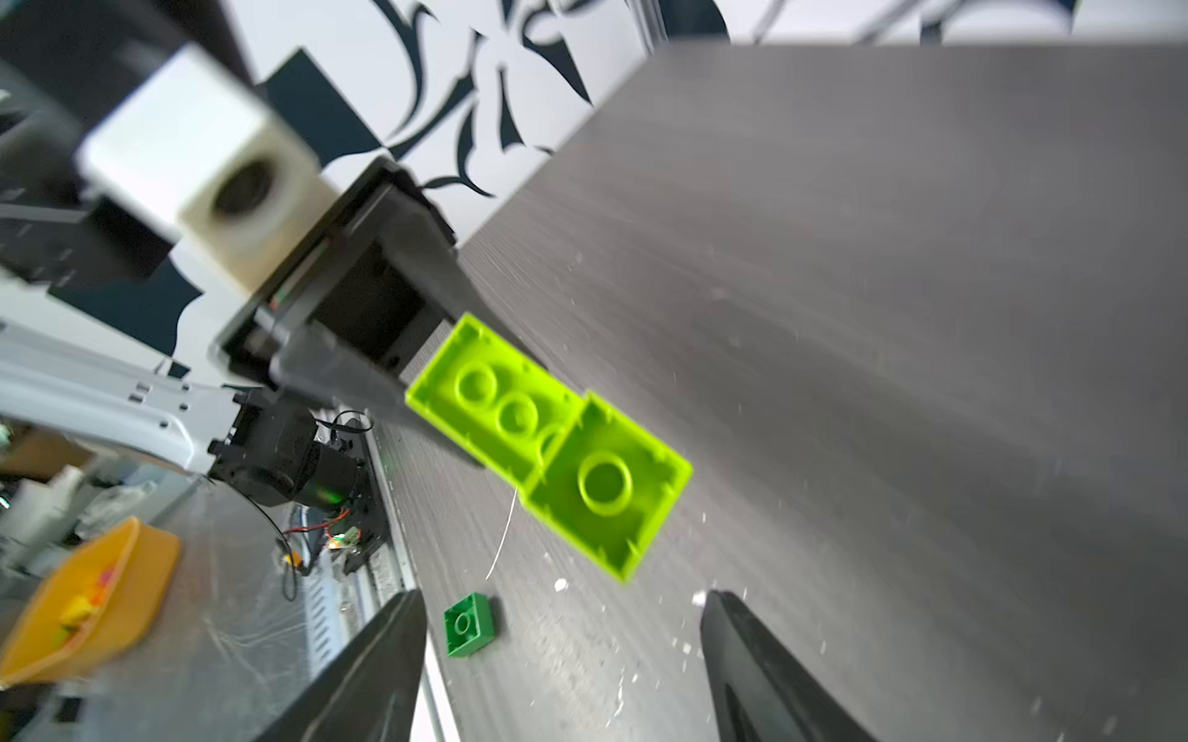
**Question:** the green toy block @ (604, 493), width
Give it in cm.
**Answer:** 3.6cm

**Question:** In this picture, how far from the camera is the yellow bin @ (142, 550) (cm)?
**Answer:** 55.7cm

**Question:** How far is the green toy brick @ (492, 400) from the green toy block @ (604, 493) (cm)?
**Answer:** 4.3cm

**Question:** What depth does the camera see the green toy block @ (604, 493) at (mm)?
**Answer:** 119mm

